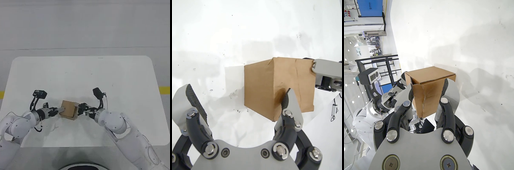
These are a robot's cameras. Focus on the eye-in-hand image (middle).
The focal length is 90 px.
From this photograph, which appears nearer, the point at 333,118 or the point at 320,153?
the point at 320,153

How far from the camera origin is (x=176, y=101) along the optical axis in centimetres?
6.8

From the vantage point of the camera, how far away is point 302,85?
0.15 m

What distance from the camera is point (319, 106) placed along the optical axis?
377mm

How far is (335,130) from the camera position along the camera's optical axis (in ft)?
8.44

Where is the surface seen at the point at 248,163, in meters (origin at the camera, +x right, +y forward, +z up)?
(-0.004, 0.051, -0.045)

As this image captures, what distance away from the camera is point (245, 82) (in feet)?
0.58

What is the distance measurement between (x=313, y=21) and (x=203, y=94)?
1.261ft

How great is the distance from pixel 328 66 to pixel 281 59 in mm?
71

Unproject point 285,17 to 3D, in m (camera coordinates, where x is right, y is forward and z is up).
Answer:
(0.071, 0.240, 0.167)

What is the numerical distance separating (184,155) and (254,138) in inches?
6.20

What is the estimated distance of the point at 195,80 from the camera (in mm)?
130

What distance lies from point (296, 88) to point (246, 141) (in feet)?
0.47

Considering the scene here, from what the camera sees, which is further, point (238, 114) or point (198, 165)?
point (238, 114)

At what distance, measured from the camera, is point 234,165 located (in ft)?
0.16

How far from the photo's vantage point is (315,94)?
34.9 centimetres

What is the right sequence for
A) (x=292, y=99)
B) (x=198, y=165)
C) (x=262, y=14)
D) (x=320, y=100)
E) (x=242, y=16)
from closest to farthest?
(x=198, y=165)
(x=292, y=99)
(x=242, y=16)
(x=262, y=14)
(x=320, y=100)

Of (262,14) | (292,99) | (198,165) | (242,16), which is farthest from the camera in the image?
(262,14)

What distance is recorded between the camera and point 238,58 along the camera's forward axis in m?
0.17

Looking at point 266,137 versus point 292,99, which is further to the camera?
point 266,137

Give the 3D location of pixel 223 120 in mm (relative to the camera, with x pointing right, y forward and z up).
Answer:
(-60, 159, -64)

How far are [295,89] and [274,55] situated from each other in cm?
11.1

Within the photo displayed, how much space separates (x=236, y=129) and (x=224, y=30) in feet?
0.60
